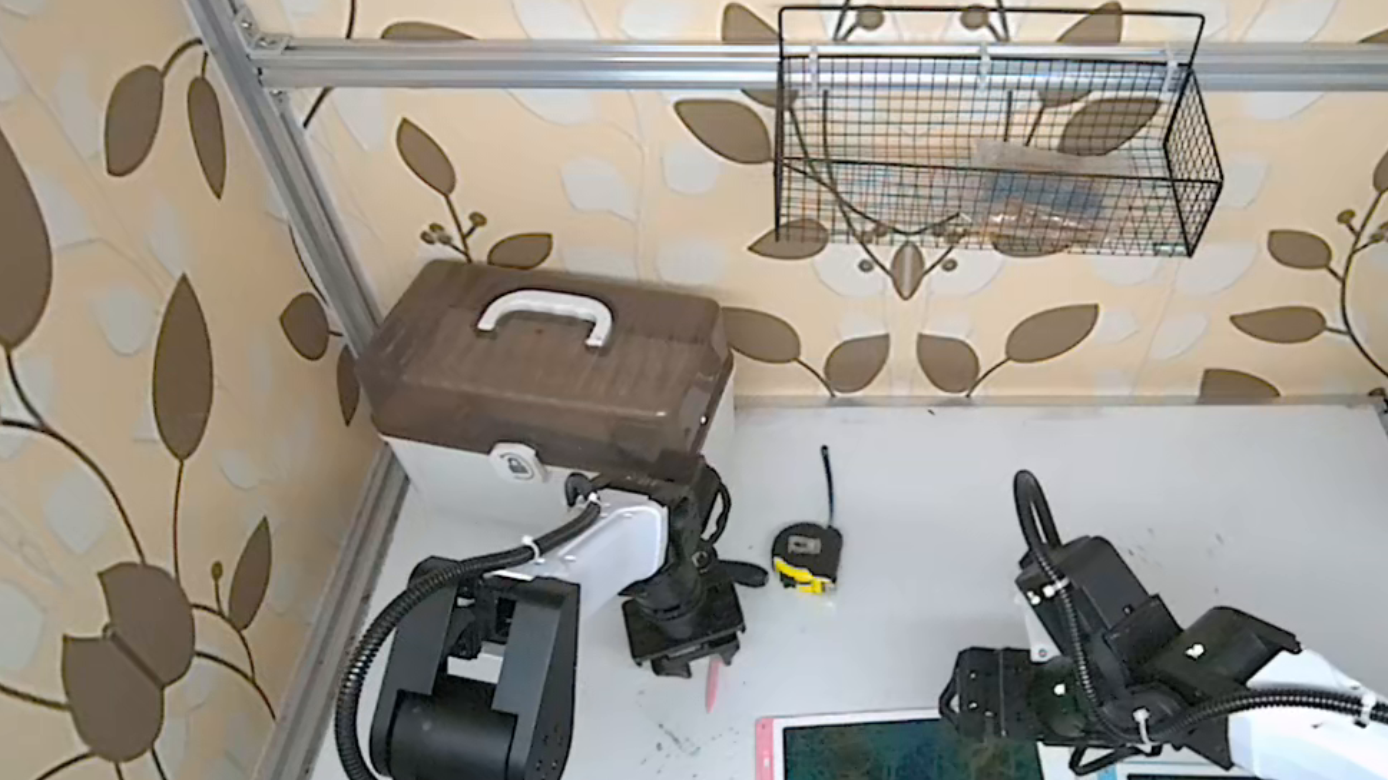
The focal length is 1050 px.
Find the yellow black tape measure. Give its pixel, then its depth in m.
(807, 558), 1.071 m
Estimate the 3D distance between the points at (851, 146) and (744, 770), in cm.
57.8
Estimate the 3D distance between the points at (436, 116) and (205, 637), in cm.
51.4
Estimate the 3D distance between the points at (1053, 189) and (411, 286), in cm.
62.5
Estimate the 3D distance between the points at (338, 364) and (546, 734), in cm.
74.0
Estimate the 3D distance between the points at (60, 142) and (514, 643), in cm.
53.7
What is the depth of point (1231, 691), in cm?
57.1
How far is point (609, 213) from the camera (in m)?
1.066
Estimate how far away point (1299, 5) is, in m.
0.902
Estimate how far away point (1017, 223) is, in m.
0.876
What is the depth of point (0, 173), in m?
0.698
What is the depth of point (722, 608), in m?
0.930
